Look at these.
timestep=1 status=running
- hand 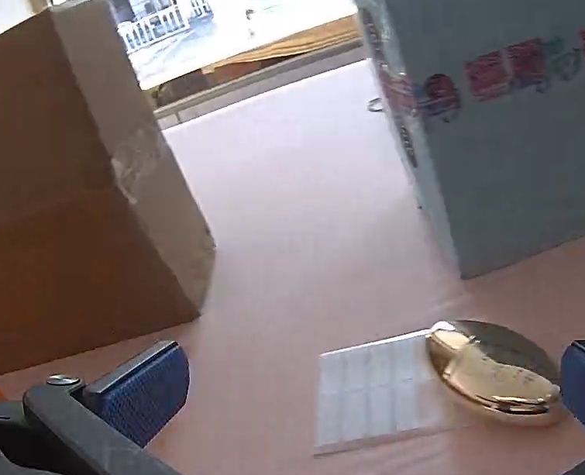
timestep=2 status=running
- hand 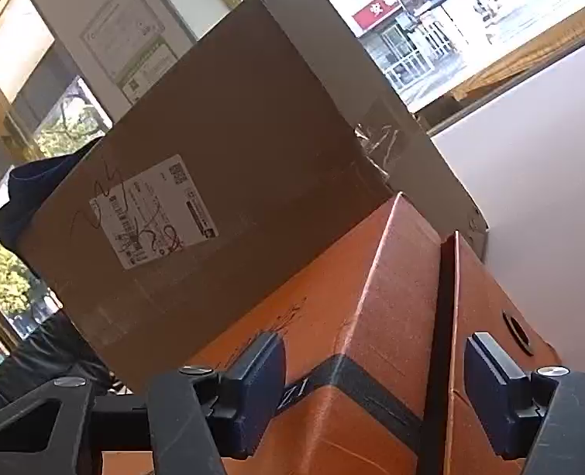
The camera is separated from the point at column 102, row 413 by 9.2 centimeters.
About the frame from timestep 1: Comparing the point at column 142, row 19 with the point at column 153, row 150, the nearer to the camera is the point at column 153, row 150.
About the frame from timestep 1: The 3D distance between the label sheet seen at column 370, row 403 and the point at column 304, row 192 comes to 33.2 centimeters.
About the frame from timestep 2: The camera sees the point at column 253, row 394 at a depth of 10.8 centimeters.
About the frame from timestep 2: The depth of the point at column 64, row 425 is 7.7 centimeters.
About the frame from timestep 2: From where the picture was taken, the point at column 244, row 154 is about 44.5 centimeters away.
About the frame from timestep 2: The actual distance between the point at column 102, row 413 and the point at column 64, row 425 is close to 1.5 centimeters.
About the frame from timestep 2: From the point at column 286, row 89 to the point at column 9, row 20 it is 305.2 centimeters.
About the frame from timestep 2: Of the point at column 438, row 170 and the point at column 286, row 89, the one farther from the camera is the point at column 438, row 170.
